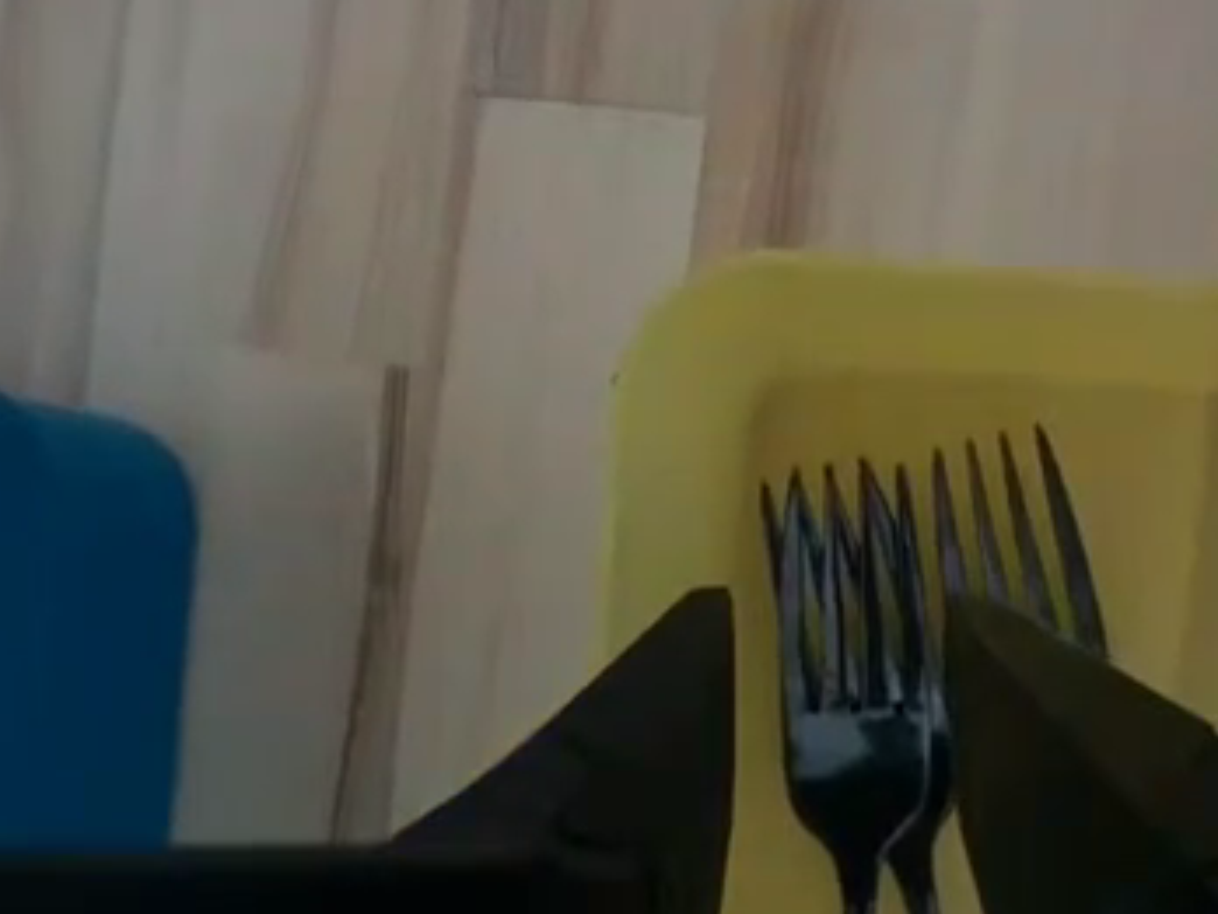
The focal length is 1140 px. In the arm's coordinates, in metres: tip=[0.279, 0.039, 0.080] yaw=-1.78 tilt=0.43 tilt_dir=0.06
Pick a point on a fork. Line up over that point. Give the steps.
Fork: at (852, 691)
Where the gripper would land: (885, 606)
Offset right in the picture ≈ -0.005 m
Offset up in the picture ≈ -0.014 m
Picture right, in the arm's axes = (cos(yaw), sin(yaw)) = (cos(-1.78), sin(-1.78)) = (-0.208, -0.978)
Picture up, in the arm's axes = (-sin(yaw), cos(yaw)) = (0.978, -0.208)
Move = offset right × picture right + offset up × picture up = -0.005 × (-0.208, -0.978) + (-0.014) × (0.978, -0.208) = (-0.013, 0.008) m
Target = tip + move = (0.279, 0.039) + (-0.013, 0.008) = (0.266, 0.047) m
Length of the move = √((-0.013)² + 0.008²) = 0.015 m
Lined up to begin with (within 0.02 m)? 0.015 < 0.02, so yes
